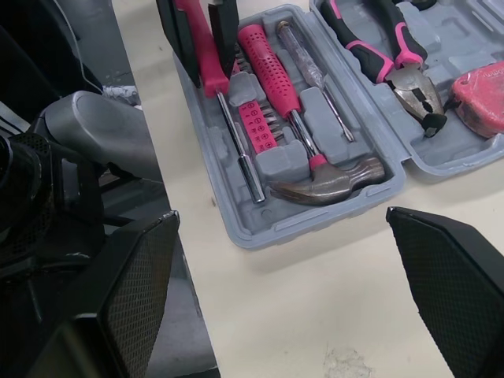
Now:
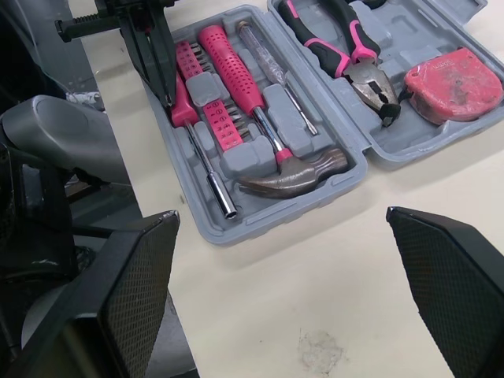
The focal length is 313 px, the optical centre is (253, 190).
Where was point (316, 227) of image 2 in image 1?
[347, 237]
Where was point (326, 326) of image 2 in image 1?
[353, 342]
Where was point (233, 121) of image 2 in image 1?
[268, 123]
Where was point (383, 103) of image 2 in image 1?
[427, 112]
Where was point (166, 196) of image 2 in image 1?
[196, 196]
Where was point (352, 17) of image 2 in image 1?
[398, 19]
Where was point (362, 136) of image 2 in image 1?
[402, 146]
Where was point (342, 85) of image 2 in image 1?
[384, 91]
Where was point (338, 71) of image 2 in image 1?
[380, 76]
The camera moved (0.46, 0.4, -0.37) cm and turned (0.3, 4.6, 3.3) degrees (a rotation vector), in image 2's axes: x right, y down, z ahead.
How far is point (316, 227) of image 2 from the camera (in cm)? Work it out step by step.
Match in image 1: (347, 237)
Lens distortion: small
Without the rotation = (347, 237) rotated by (-0.3, -4.6, -3.3) degrees = (323, 233)
Disparity in x = 323 - 316 = 7 px, too small to triangulate
Depth by eye: about 21.4 cm
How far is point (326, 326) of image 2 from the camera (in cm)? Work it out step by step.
Match in image 1: (353, 342)
Lens distortion: small
Without the rotation = (353, 342) rotated by (-0.3, -4.6, -3.3) degrees = (335, 335)
Disparity in x = 335 - 326 = 9 px, too small to triangulate
Depth by eye: about 18.9 cm
